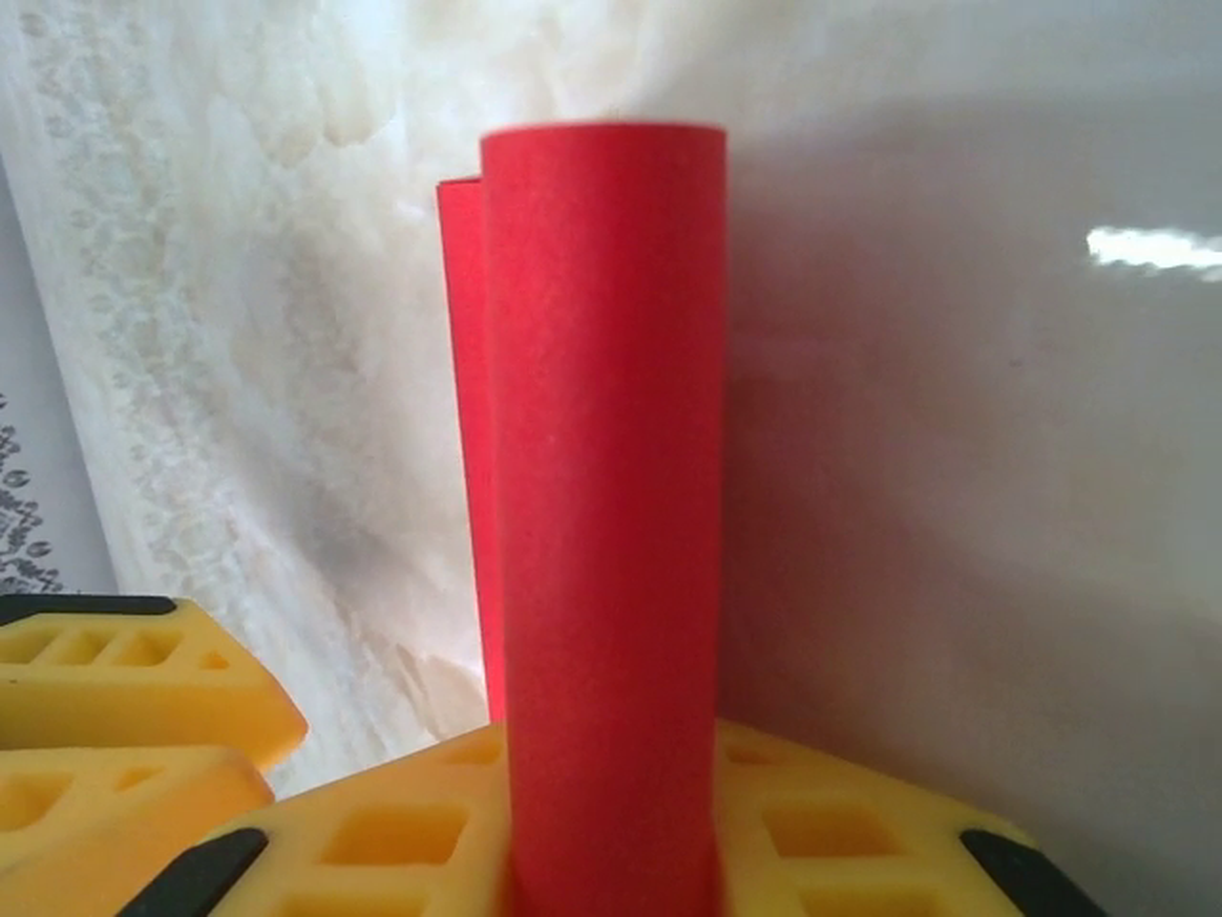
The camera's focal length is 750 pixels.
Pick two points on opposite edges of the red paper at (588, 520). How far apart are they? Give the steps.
Real size ≈ 1.6 cm
Endpoints: (499, 520), (718, 520)
Size in pixels = 718 - 499 = 219 px
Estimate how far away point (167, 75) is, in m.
0.192
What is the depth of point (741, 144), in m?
0.073
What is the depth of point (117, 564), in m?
0.525
